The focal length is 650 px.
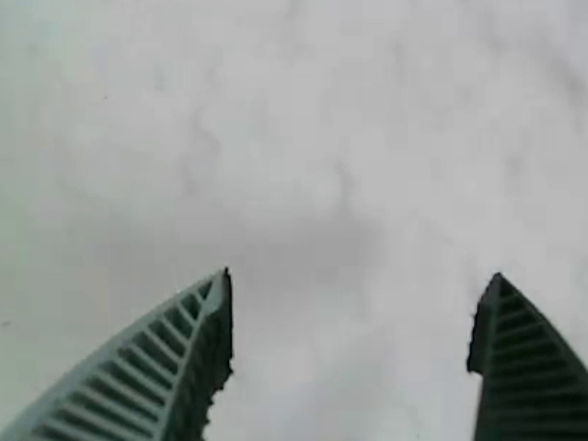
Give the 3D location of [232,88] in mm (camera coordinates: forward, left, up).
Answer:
(156, 15, 32)

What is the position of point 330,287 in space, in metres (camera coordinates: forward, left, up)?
(0.155, -0.009, -0.016)

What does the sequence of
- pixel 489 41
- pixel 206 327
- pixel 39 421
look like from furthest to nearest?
pixel 489 41 → pixel 206 327 → pixel 39 421

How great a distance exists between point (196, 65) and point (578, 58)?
0.089m

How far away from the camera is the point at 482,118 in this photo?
5.93 inches

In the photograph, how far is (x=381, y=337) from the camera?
15.4 centimetres

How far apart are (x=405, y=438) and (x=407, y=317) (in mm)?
27

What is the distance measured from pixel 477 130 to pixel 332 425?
0.250 feet

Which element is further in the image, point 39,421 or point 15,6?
point 15,6

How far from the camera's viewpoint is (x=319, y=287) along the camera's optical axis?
0.510 ft

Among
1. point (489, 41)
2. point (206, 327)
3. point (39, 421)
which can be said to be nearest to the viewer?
point (39, 421)

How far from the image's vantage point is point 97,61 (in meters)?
0.160

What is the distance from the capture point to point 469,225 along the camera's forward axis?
15.1cm

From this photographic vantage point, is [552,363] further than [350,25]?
No

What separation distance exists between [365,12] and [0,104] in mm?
95

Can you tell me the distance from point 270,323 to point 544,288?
63 mm

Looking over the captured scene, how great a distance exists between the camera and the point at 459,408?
0.501ft

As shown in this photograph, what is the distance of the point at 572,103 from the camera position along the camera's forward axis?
14.9 centimetres

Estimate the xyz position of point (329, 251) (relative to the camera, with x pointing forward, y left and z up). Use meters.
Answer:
(0.155, -0.008, -0.007)

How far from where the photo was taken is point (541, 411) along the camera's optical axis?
0.300 feet

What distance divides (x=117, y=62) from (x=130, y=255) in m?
0.048

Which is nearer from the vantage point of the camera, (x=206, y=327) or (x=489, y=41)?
(x=206, y=327)

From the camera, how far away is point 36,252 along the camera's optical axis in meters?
0.162
